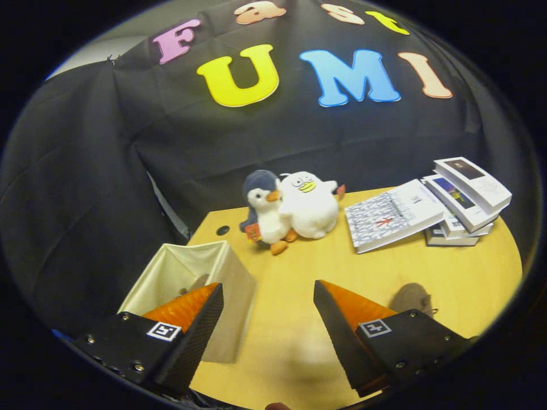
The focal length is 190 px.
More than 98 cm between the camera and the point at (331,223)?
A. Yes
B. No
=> B
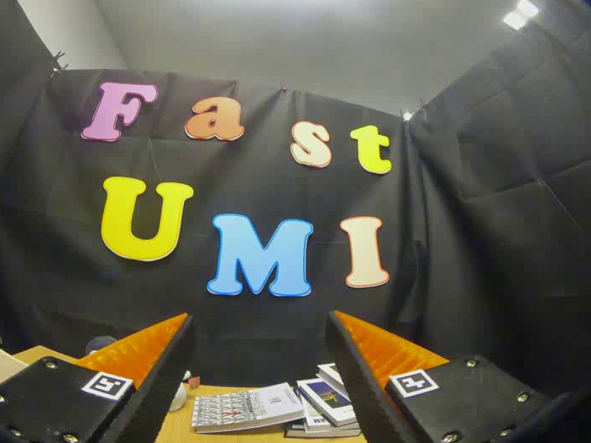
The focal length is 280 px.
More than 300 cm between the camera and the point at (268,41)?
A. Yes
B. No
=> B
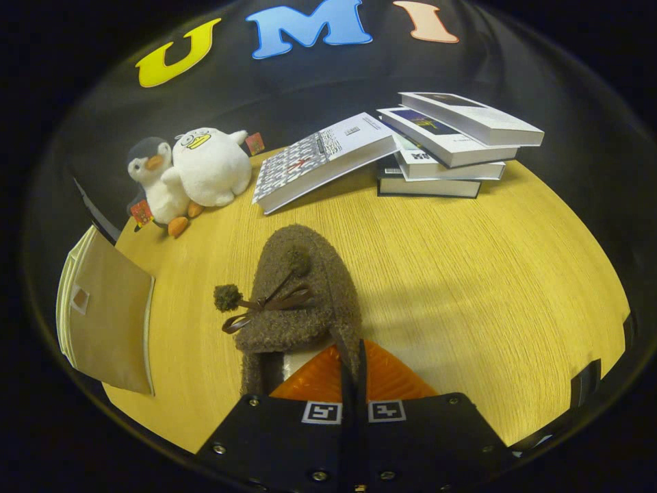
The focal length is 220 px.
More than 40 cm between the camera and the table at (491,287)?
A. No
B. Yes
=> A
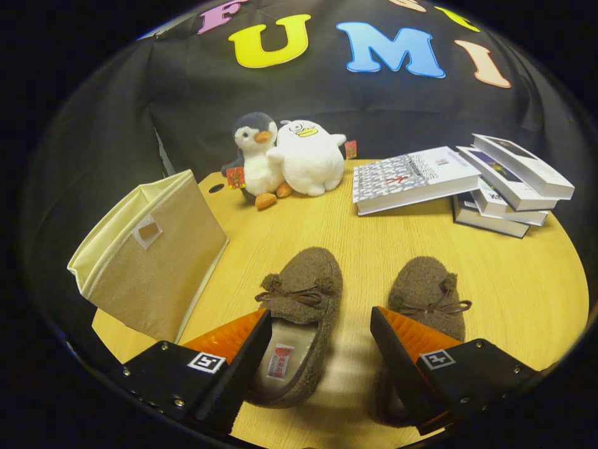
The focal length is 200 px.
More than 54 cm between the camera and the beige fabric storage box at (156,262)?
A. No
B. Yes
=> A
